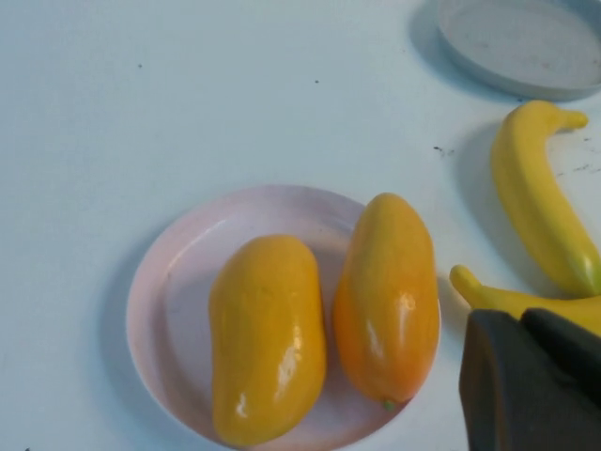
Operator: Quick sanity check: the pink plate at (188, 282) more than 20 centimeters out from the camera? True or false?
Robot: true
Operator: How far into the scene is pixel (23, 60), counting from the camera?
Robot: Looks like 50.9 centimeters.
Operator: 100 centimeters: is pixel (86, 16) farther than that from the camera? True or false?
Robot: false
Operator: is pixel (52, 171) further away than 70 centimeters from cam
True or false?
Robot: false
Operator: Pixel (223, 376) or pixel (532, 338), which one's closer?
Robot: Looks like pixel (532, 338).
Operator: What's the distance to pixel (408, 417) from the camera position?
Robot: Depth: 32.5 centimeters.
